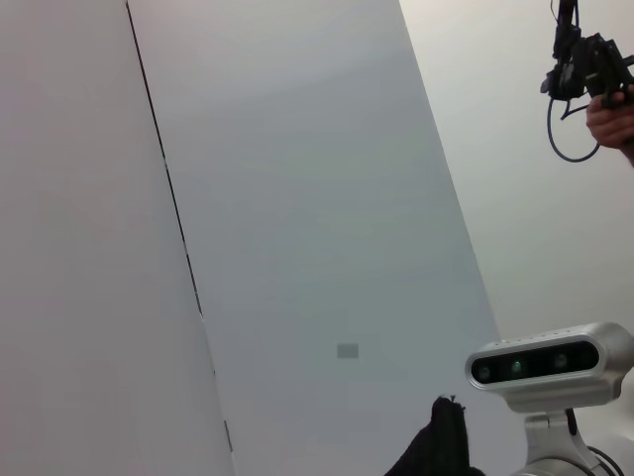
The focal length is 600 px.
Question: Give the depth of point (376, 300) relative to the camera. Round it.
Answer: Its depth is about 84 cm.

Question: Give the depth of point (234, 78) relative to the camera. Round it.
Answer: Its depth is about 93 cm.

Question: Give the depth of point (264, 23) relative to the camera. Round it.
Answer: Its depth is about 92 cm.

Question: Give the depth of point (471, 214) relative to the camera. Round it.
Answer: Its depth is about 130 cm.

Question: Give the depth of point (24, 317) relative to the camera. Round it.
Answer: Its depth is about 57 cm.

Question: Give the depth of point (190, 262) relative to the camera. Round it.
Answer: Its depth is about 92 cm.

